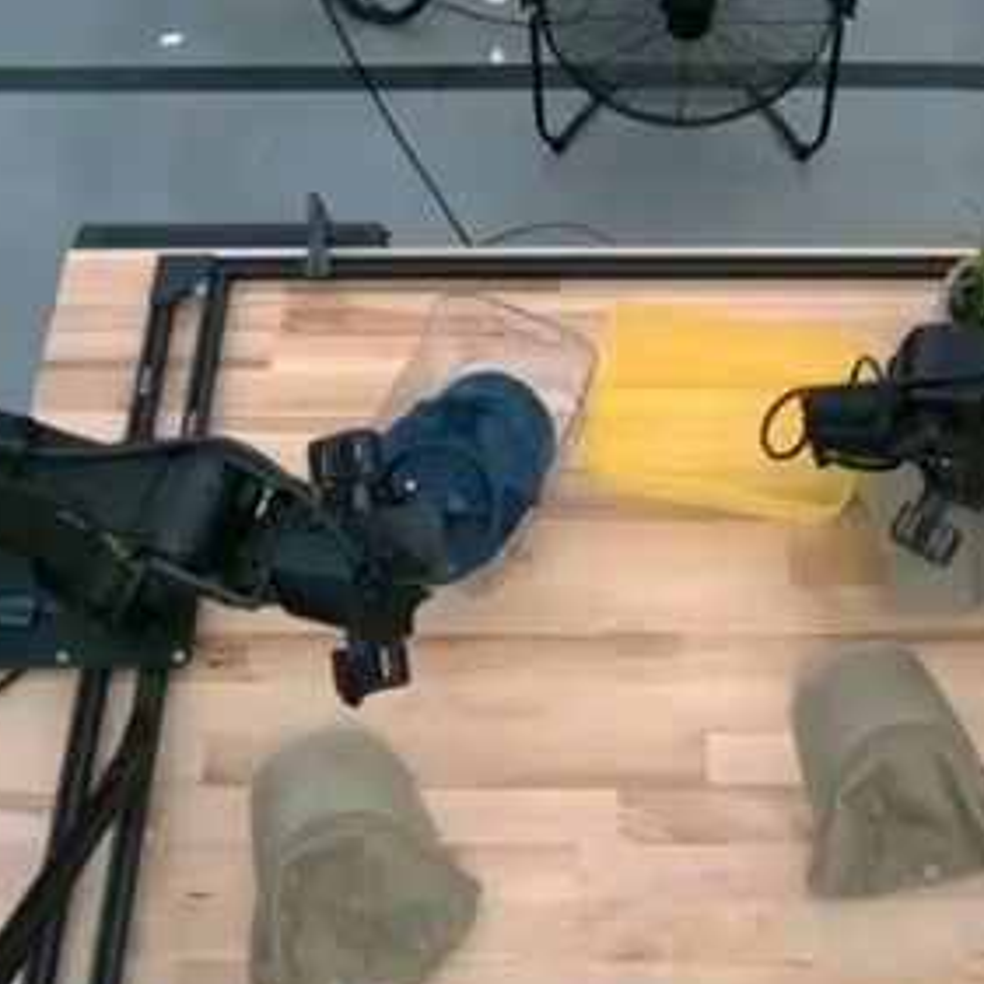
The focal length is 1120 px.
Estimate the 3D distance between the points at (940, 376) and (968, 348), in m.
0.028
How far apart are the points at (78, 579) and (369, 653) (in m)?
0.290
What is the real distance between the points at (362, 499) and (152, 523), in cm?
20.0
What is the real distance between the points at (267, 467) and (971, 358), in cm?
46.2
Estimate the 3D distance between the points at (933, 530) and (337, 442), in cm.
47.8
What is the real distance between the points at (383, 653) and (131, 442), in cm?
22.1
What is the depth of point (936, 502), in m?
0.922
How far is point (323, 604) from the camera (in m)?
0.637
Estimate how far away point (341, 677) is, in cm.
75.8
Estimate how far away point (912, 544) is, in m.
0.917
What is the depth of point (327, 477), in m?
0.783
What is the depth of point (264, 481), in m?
0.655
